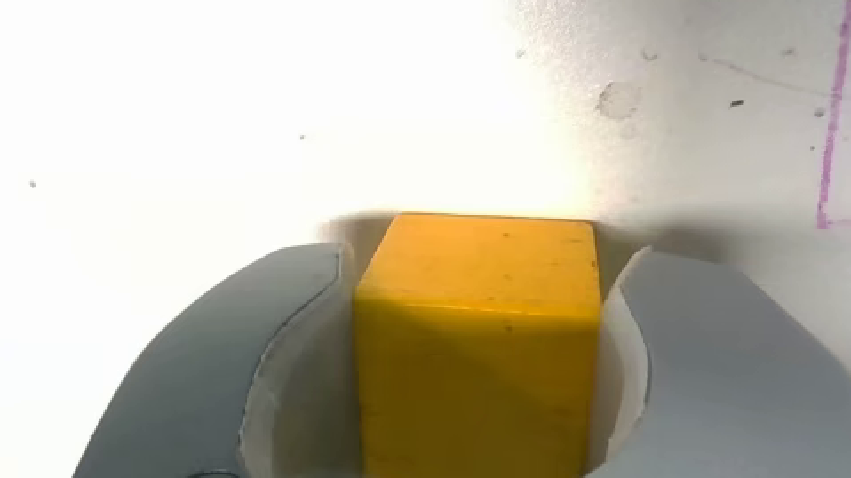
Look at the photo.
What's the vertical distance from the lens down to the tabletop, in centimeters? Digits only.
13.9
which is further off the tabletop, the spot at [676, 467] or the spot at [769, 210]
spot at [676, 467]
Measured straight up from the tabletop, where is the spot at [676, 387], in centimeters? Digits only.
7.0
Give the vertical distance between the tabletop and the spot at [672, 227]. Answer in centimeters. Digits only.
0.0
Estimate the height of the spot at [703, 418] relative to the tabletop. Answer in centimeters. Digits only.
7.5
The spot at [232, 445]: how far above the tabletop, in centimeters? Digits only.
8.4
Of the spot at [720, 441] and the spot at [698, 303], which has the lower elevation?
spot at [698, 303]
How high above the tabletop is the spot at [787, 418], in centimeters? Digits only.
7.4
